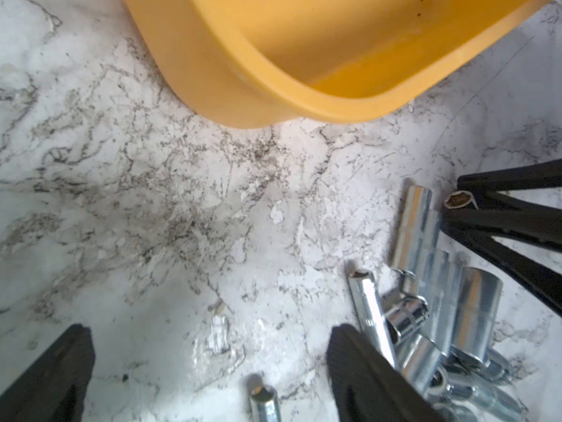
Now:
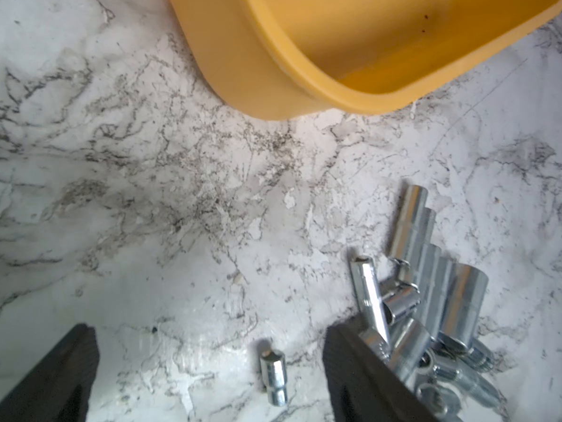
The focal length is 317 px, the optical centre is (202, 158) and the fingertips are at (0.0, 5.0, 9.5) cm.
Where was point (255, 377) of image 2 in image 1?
[246, 418]
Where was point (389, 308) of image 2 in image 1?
[394, 326]
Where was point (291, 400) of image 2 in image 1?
out of view
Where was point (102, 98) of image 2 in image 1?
[51, 118]
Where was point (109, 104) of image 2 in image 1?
[59, 124]
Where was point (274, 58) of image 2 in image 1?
[233, 68]
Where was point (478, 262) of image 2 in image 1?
[490, 264]
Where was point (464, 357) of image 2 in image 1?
[480, 371]
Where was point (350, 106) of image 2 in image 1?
[327, 116]
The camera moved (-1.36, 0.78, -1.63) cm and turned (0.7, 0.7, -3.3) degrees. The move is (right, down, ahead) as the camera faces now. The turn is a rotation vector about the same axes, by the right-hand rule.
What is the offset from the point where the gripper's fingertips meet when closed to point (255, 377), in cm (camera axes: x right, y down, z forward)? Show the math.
In image 1: (246, 418)
Lens distortion: small
With the camera's turn undone = (246, 418) rotated by (-0.7, -0.7, 3.3) degrees = (227, 426)
Parallax in y = 426 - 377 = 49 px
Pixels from centre = 426 - 158 = 268 px
Depth = (focal length * move down - pixels from centre * move ahead) / parallax = (317 * 0.78 - 268 * (-1.63)) / 49 = (247.26 - (-436.84)) / 49 = 684.1 / 49 = 14.0 cm
Right of the camera ~ 2.3 cm
Down from the camera ~ 9.0 cm
Offset = (right, down, depth) - fingertips = (2.3, 9.0, 14.0) - (0.0, 5.0, 9.5) = (2.3, 4.0, 4.5) cm
If I closed now, would that point be between the fingertips? no
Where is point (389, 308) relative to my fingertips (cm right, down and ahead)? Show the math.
In image 1: (394, 326)
Lens distortion: small
With the camera's turn undone = (394, 326) rotated by (-0.7, -0.7, 3.3) degrees = (380, 340)
Parallax in y = 340 - 308 = 32 px
Pixels from centre = 340 - 158 = 182 px
Depth = (focal length * move down - pixels from centre * move ahead) / parallax = (317 * 0.78 - 182 * (-1.63)) / 32 = (247.26 - (-296.66)) / 32 = 543.92 / 32 = 17.0 cm
Right of the camera ~ 10.0 cm
Down from the camera ~ 7.5 cm
Offset = (right, down, depth) - fingertips = (10.0, 7.5, 17.0) - (0.0, 5.0, 9.5) = (10.0, 2.5, 7.5) cm
If I closed now, would that point be between the fingertips? no
